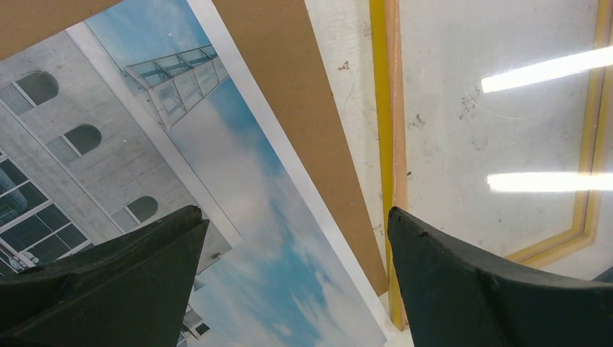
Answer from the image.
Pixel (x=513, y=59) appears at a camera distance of 33.6 cm.
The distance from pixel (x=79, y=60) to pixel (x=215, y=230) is 14.7 cm.
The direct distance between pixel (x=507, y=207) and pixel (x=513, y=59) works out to 17.4 cm.
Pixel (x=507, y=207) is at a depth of 38.5 cm.
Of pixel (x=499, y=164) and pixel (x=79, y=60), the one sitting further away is pixel (x=499, y=164).
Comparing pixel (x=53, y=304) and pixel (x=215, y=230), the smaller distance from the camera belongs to pixel (x=53, y=304).
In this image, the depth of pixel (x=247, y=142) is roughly 24.6 cm.
